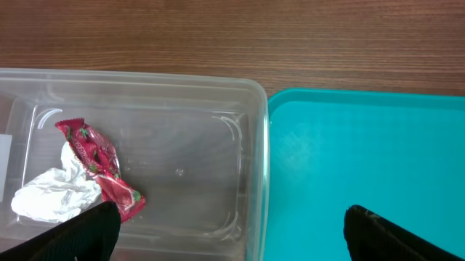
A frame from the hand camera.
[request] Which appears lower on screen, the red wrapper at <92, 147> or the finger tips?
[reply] the finger tips
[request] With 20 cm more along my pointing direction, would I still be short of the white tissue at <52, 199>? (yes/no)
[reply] no
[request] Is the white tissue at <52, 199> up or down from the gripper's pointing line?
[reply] down
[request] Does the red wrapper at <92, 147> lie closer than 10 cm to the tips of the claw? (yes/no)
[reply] no
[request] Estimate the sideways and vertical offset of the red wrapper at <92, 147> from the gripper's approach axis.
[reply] left: 16.2 cm; down: 6.3 cm
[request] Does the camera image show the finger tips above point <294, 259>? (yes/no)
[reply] yes
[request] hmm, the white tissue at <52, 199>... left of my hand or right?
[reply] left
